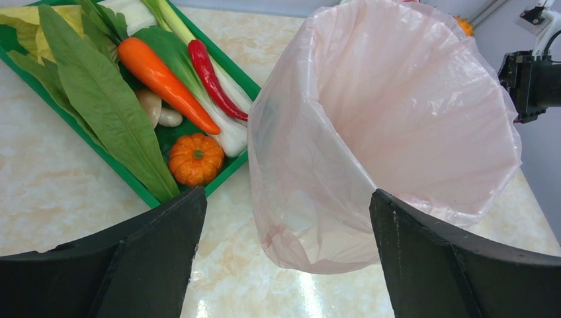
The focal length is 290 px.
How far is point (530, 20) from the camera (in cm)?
37.8
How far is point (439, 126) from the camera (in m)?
0.320
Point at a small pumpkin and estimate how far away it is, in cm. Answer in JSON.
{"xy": [195, 159], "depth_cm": 40.1}
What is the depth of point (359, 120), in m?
0.400
